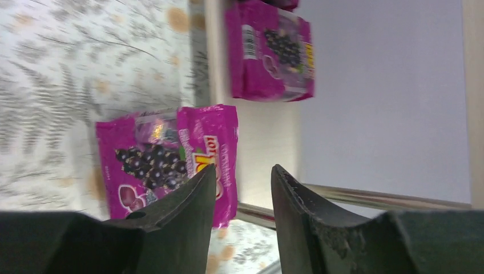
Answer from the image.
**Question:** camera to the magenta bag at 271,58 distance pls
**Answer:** Along the camera's viewing axis, the magenta bag at 271,58 is 0.363 m out.

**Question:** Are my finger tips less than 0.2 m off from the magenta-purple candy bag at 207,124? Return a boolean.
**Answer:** True

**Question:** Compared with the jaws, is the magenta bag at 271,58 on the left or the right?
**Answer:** To center on the magenta bag at 271,58, the arm must translate right.

